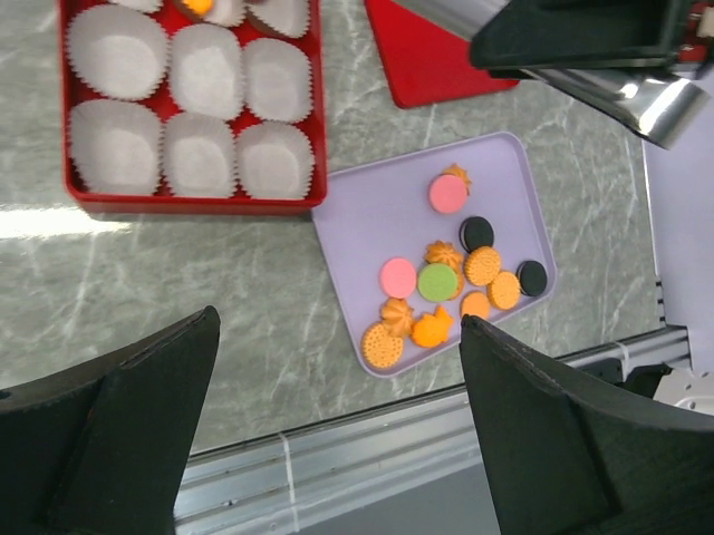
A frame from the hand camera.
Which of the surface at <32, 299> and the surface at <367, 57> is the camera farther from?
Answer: surface at <367, 57>
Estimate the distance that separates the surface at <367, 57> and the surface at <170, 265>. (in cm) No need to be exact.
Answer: 31
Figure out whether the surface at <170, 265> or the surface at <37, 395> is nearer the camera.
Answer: surface at <37, 395>
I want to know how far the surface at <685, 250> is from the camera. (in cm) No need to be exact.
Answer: 71
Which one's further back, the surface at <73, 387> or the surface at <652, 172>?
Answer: surface at <652, 172>
